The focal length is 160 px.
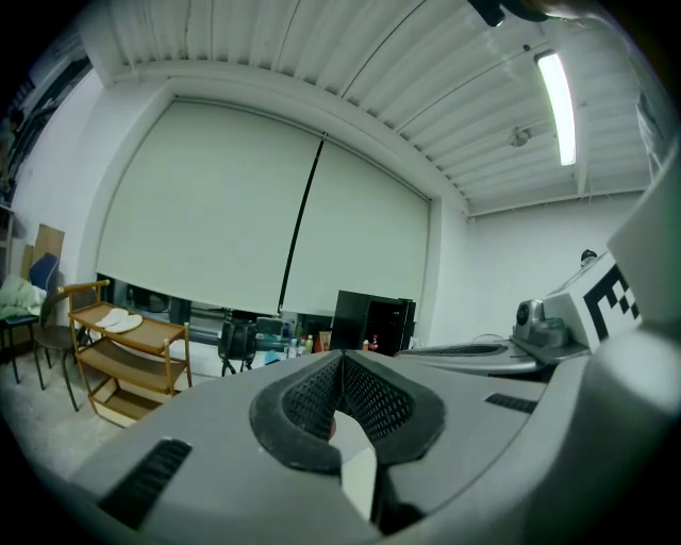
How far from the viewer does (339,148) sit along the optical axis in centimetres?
141.6

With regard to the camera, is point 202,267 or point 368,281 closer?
point 202,267

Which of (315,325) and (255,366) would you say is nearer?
(255,366)

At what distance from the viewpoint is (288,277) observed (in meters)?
1.21

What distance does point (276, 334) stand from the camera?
154.8 centimetres

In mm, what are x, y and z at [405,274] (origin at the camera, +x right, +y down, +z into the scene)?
(740, 35, 1802)

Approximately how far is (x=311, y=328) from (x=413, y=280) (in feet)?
4.29

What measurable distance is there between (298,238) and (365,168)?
42.86 inches

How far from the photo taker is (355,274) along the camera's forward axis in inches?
58.38

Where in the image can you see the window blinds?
(266,224)

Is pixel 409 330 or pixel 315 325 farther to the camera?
pixel 315 325

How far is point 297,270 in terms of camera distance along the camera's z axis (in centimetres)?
123.6

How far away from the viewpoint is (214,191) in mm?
932

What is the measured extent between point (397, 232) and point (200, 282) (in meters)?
1.89

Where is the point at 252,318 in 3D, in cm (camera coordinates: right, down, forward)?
(-78.2, 41.7, 126.7)

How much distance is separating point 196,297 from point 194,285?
83mm

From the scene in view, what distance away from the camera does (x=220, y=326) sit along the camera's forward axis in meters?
1.41

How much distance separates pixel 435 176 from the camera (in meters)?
1.77
